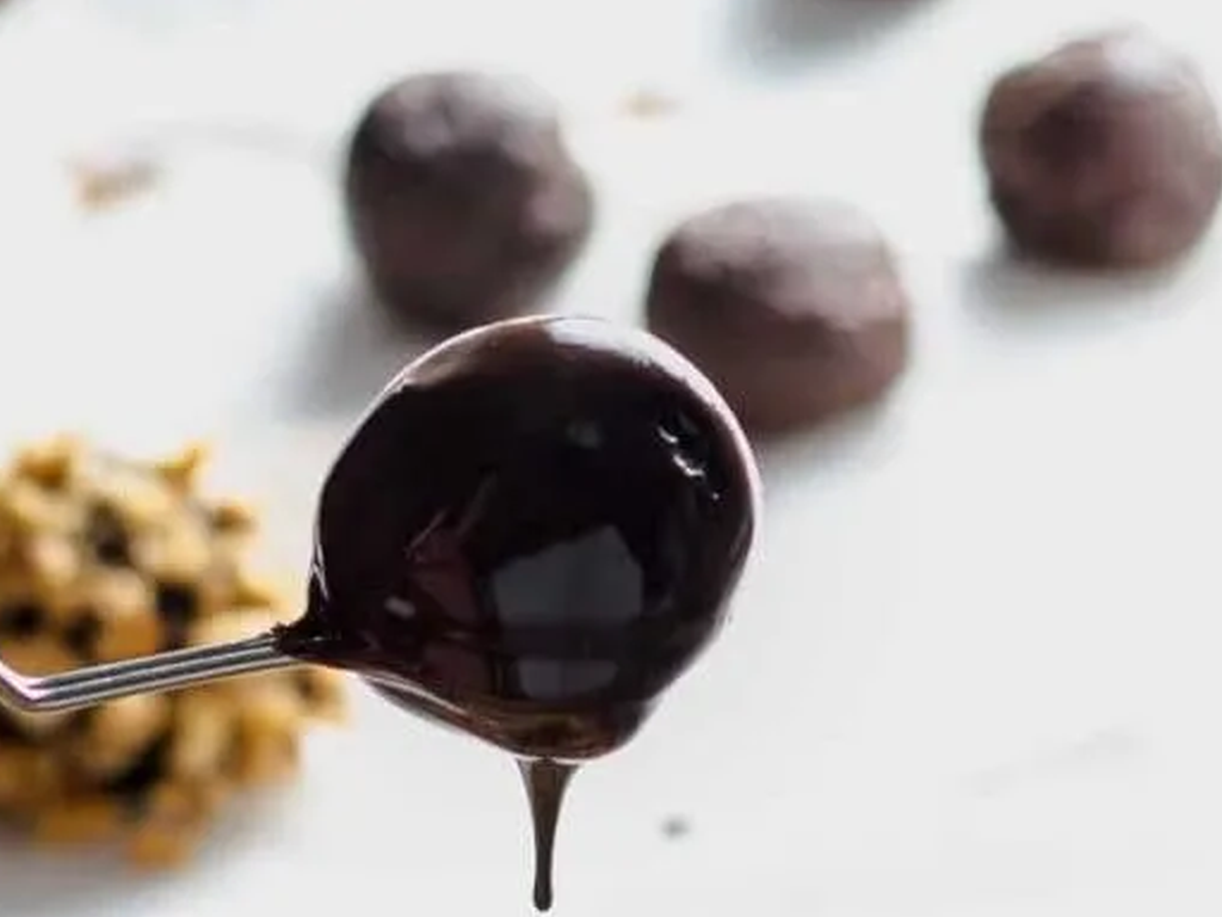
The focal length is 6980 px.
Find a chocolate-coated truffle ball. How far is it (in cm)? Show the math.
Pixel: (464, 199)
Edge pixels: (433, 75), (492, 321)
Apparent size = sqrt((492 - 433)^2 + (321 - 75)^2) = 253 px
Real size: about 2.2 cm
Distance = focal length * real size / apparent size = 6980 * 2.2 / 253 = 60.7 cm
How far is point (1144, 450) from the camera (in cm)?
61.6
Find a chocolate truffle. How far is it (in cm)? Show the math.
Pixel: (110, 607)
Edge pixels: (75, 438), (149, 863)
Apparent size = sqrt((149 - 75)^2 + (863 - 438)^2) = 431 px
Real size: about 3.6 cm
Distance = focal length * real size / apparent size = 6980 * 3.6 / 431 = 58.3 cm
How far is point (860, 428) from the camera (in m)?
0.614
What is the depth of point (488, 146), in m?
0.613
